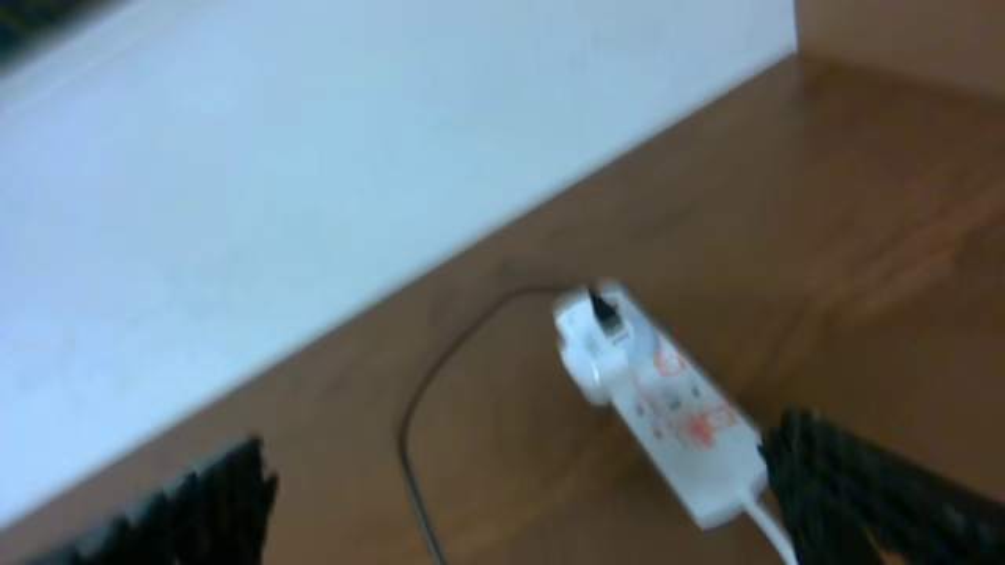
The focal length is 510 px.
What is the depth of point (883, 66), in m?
0.534
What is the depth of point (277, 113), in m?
0.492
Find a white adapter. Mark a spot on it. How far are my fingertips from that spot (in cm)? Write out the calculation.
Where the fingertips would meet: pixel (496, 466), depth ≈ 9.5 cm
White adapter: pixel (633, 371), depth ≈ 37.0 cm
Forward = object depth - fingertip depth = 37.0 - 9.5 = 27.5 cm
Right of the fingertips ≈ 9.9 cm
Down from the fingertips ≈ 3.2 cm
Total distance = sqrt(forward^2 + right^2 + down^2) = sqrt(27.5^2 + 9.9^2 + 3.2^2) = 29.4 cm
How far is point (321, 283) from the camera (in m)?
0.610
